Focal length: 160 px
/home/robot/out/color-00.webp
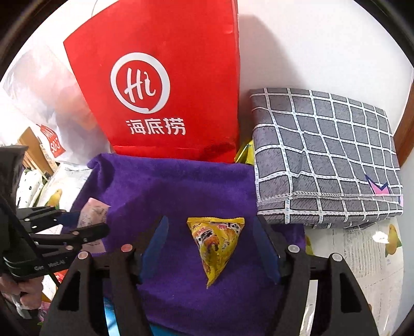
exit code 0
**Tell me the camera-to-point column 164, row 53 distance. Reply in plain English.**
The depth is 4.7 inches.

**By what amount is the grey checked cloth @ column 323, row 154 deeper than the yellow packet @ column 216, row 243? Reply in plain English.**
Something like 1.9 inches.

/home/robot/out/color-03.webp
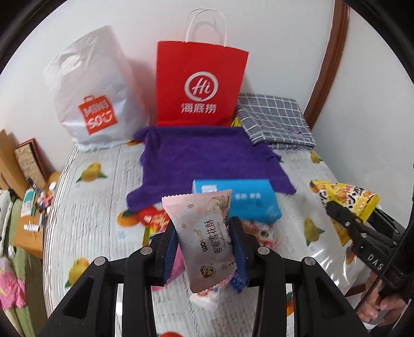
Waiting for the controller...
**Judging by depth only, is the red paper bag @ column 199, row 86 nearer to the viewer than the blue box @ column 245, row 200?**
no

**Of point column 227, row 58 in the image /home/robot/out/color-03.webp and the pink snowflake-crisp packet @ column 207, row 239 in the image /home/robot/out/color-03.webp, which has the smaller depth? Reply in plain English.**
Should be the pink snowflake-crisp packet @ column 207, row 239 in the image /home/robot/out/color-03.webp.

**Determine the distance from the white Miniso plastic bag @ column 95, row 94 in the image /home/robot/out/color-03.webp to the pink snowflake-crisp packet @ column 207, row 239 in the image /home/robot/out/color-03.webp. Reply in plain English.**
approx 14.4 inches

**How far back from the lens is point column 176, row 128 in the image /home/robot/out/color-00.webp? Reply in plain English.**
7.7 inches from the camera.

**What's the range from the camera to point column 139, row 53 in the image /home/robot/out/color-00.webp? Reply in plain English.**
I'd say 4.6 inches.

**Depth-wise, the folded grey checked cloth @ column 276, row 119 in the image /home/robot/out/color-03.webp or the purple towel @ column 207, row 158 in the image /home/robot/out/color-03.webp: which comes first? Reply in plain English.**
Pretty sure it's the purple towel.

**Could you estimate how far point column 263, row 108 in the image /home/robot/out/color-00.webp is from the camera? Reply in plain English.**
About 8.8 inches.

